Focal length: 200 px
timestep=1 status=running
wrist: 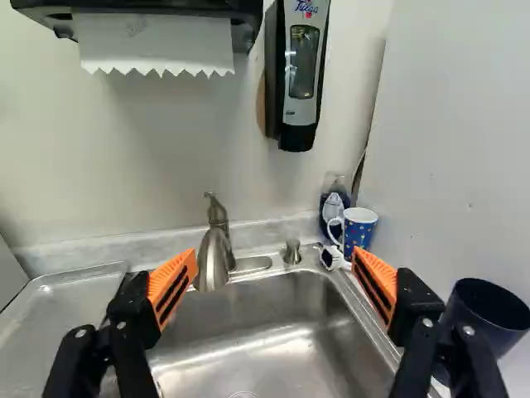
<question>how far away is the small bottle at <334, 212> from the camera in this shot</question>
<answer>Looks like 58.4 cm.</answer>
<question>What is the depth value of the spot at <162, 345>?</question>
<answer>Around 50.3 cm.</answer>
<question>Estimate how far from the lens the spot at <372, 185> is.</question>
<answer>That's 54.2 cm.</answer>
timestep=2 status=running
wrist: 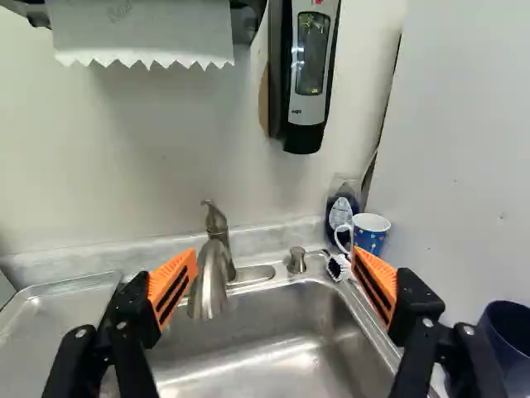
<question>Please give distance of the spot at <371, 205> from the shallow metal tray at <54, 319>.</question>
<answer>Roughly 80.0 cm in a straight line.</answer>
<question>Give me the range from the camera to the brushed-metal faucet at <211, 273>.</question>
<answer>Close to 26.9 cm.</answer>
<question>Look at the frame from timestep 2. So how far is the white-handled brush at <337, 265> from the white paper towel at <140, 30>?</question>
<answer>Around 54.3 cm.</answer>
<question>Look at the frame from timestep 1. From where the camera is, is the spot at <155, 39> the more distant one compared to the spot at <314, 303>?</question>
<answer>no</answer>
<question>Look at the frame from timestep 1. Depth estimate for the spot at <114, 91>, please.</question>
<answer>Roughly 40.8 cm from the viewpoint.</answer>
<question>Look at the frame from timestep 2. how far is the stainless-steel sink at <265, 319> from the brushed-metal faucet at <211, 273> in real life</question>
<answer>approx 32.6 cm</answer>
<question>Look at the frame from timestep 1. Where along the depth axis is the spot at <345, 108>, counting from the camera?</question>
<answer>Roughly 54.2 cm from the viewpoint.</answer>
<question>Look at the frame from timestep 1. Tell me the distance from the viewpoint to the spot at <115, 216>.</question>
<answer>52.0 cm, roughly.</answer>
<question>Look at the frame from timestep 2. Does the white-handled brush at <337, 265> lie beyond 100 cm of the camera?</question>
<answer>no</answer>
